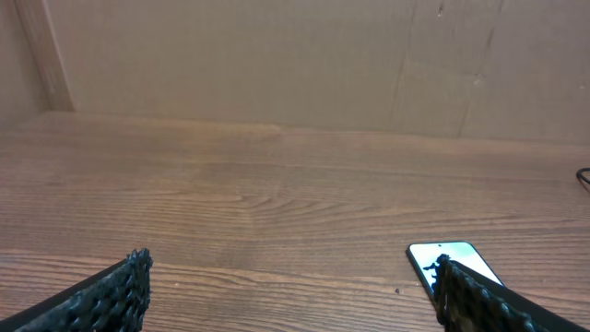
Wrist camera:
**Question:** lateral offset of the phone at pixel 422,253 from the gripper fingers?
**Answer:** right: 13.6 cm

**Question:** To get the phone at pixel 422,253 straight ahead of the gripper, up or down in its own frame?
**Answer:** down

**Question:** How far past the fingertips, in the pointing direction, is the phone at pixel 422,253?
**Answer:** 17.6 cm

